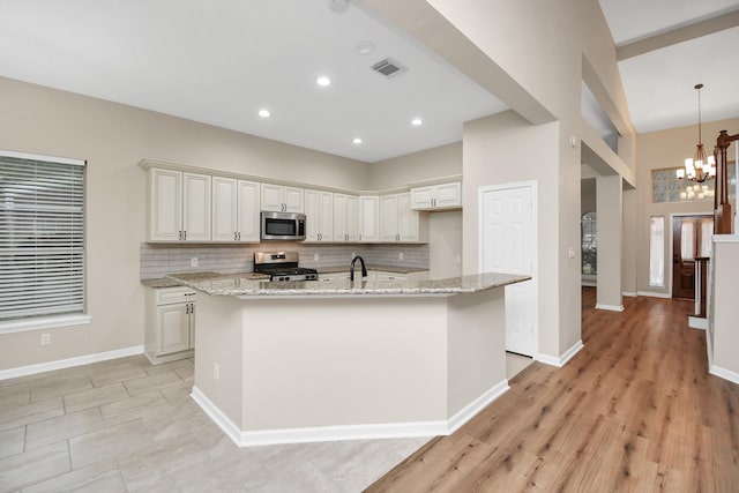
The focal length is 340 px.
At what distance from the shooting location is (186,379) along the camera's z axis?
11.0 ft

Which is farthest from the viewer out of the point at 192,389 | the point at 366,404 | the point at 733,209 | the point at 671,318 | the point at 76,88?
the point at 733,209

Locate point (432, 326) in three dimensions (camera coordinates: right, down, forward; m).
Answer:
(0.43, 0.55, 2.32)

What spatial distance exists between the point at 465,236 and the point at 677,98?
17.5 feet

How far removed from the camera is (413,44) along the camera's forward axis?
283 cm

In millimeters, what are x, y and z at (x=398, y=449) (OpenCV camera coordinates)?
(190, 1308, 2166)

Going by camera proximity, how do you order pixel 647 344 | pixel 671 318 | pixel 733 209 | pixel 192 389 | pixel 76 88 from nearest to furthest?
pixel 192 389
pixel 76 88
pixel 647 344
pixel 671 318
pixel 733 209

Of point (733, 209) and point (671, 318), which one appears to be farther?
point (733, 209)

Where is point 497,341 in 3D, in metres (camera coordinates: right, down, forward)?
(1.11, 0.82, 2.92)

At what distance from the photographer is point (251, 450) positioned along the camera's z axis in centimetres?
215

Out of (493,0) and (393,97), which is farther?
(393,97)

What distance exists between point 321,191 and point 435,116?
2.29 m

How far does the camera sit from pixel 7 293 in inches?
136

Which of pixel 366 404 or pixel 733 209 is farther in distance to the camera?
pixel 733 209

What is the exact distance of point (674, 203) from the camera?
7.53 meters

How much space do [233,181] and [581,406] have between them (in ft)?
15.3

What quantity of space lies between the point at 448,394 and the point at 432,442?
12.8 inches

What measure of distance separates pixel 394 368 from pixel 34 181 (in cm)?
421

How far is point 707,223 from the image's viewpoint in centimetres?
717

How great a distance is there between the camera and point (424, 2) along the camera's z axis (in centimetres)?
177

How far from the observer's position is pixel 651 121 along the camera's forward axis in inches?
286

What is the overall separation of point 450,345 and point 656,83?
6.63 metres

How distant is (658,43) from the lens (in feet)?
16.5
